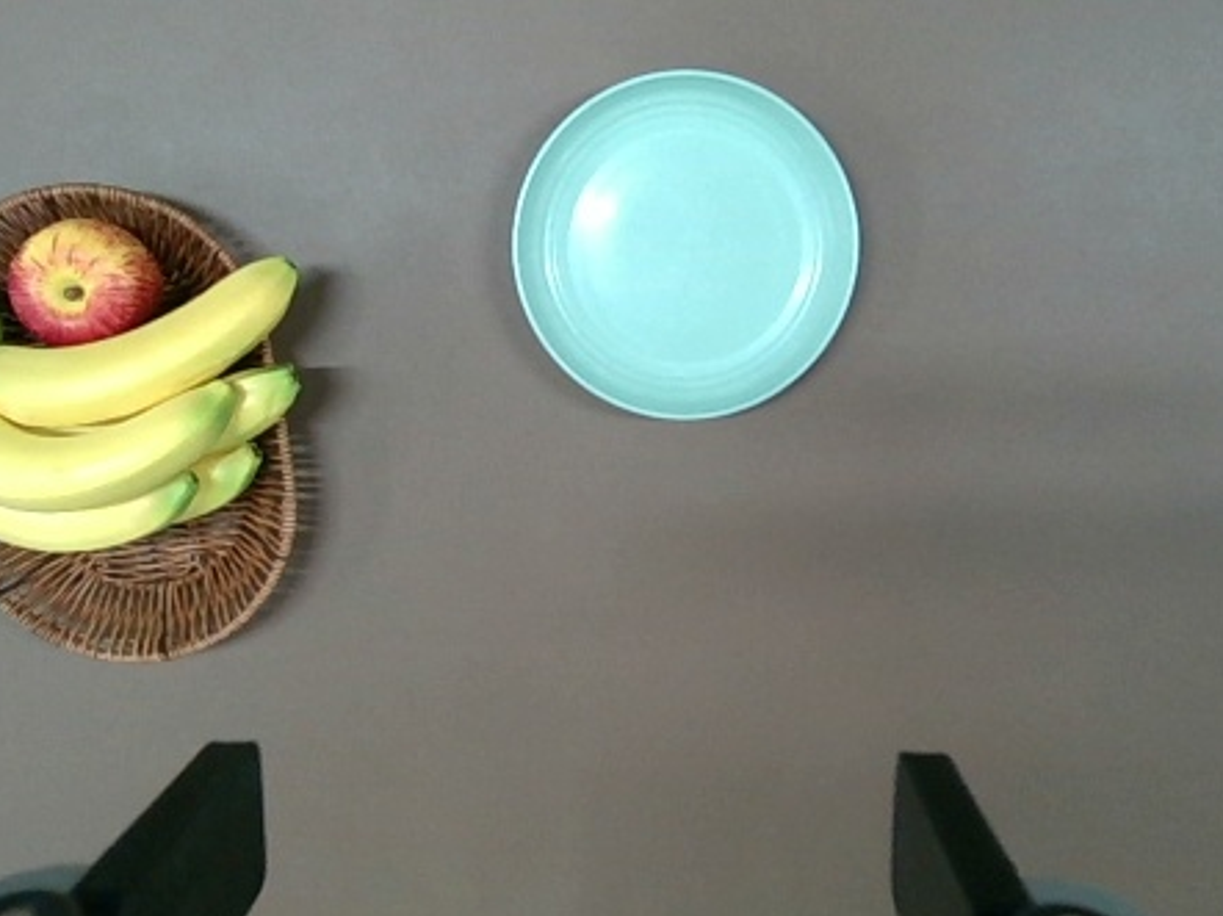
(1) Which would take more wrapping paper to cover completely, the plate near <684, 244> or the red-yellow apple?
1) the red-yellow apple 2) the plate
Solution: 2
(2) Would someone be mistaken to describe the red-yellow apple as smaller than the plate near <684, 244>?
1) yes 2) no
Solution: 2
